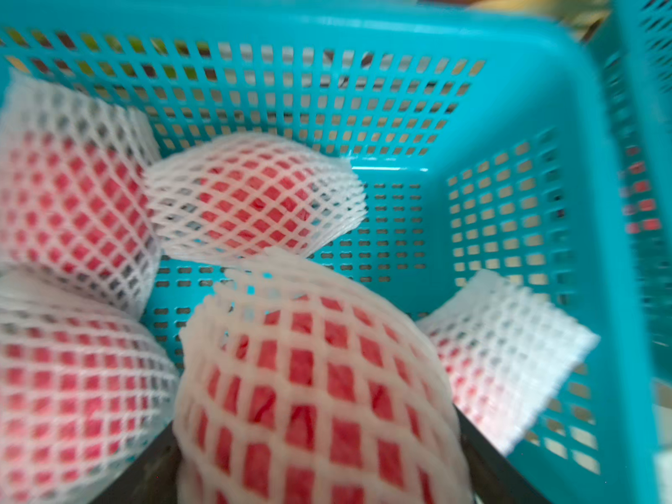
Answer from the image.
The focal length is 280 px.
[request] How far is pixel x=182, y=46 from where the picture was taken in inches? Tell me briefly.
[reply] I'd say 5.4 inches.
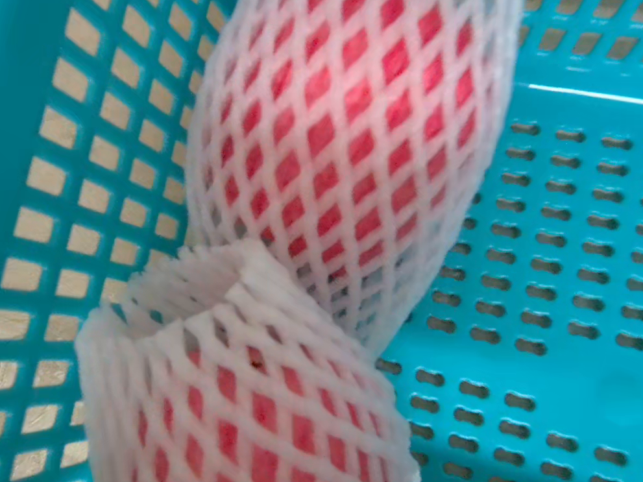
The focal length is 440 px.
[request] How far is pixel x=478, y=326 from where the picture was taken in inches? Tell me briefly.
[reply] I'd say 6.2 inches.
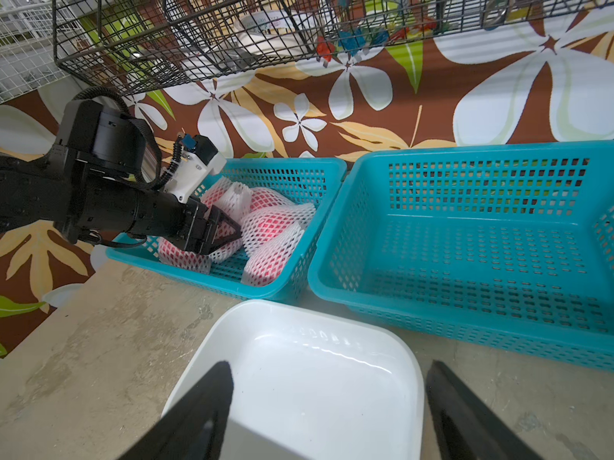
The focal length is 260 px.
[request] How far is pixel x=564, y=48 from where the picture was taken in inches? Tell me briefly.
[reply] I'd say 10.1 inches.
